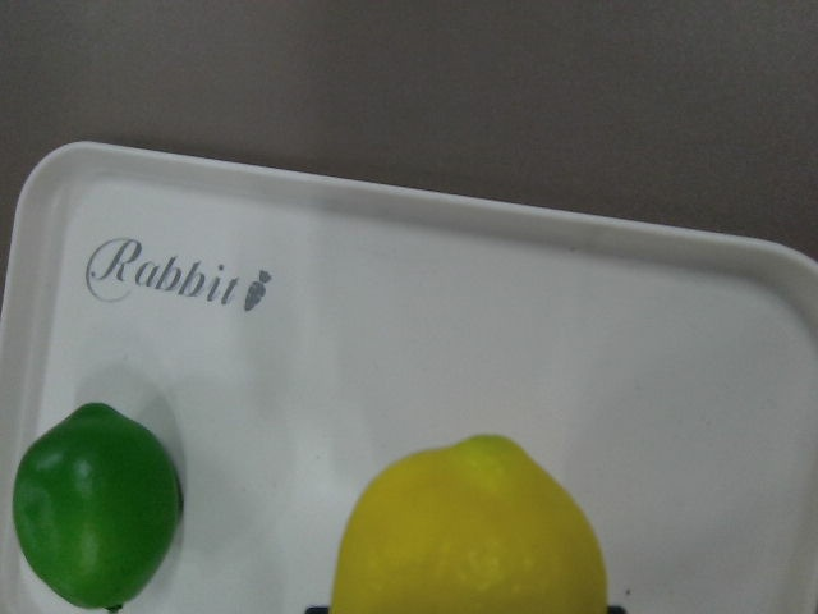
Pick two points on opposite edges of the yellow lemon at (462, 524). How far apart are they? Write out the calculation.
True size ≈ 7.8 cm
Opposite edges: (348, 524), (589, 524)
Size in pixels = 589 − 348 = 241 px
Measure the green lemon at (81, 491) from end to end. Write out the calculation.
True size ≈ 6.1 cm
Opposite edges: (33, 443), (157, 567)
Size in pixels = √((157 − 33)² + (567 − 443)²) = 175 px
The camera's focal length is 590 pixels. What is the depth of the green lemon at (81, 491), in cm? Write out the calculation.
Depth = focal length × true size / size in pixels = 590 × 6.1 / 175 = 20.6 cm
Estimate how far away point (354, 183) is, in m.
0.20
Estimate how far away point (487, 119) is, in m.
0.20
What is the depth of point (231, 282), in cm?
23.1
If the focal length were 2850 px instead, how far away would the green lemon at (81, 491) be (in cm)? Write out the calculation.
Depth = focal length × true size / size in pixels = 2850 × 6.1 / 175 = 99.3 cm
